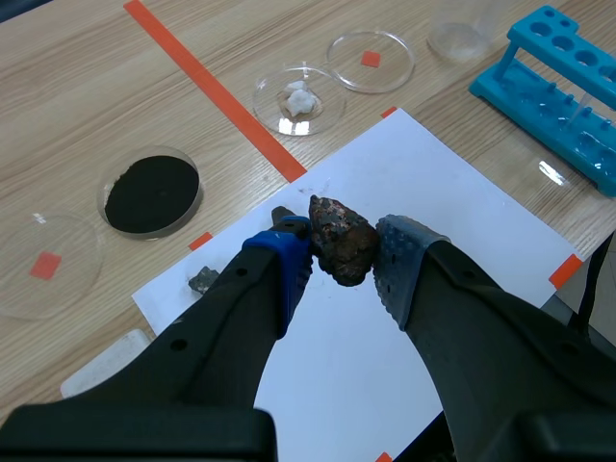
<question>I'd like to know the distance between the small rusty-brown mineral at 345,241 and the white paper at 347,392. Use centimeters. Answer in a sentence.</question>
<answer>A straight line from the small rusty-brown mineral at 345,241 to the white paper at 347,392 would be 16.2 cm long.</answer>
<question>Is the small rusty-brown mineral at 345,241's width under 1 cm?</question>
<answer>no</answer>
